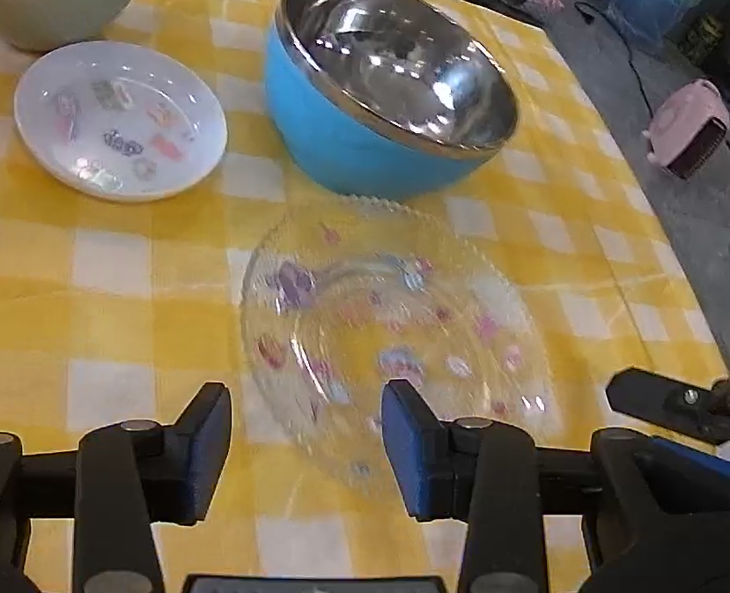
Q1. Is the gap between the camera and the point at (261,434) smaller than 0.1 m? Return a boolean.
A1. False

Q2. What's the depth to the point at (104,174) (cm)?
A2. I'd say 25.9 cm.

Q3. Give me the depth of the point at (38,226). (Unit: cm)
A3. Approximately 23.6 cm.

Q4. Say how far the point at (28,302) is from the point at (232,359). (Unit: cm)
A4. Best guess: 8.1 cm.

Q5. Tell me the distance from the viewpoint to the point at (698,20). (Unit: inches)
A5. Approximately 91.4 in.

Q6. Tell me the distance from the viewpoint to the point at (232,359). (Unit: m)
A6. It's roughly 0.249 m from the lens.

